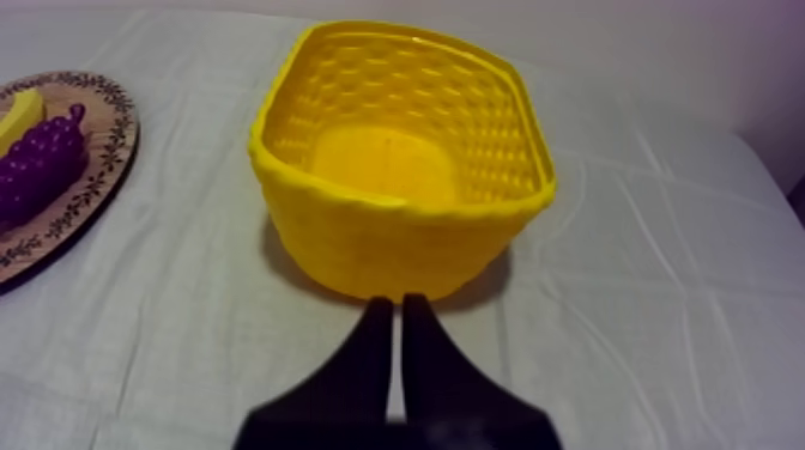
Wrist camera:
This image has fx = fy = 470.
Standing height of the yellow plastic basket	0.107 m.
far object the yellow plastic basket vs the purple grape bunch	The yellow plastic basket.
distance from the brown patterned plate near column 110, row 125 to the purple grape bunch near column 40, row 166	0.100 m.
